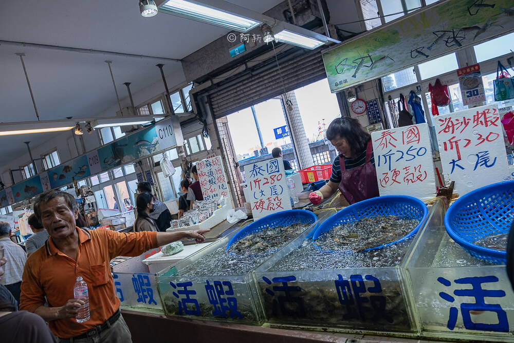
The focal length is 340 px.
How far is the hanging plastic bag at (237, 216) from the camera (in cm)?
328.7
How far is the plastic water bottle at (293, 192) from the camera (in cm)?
324.4
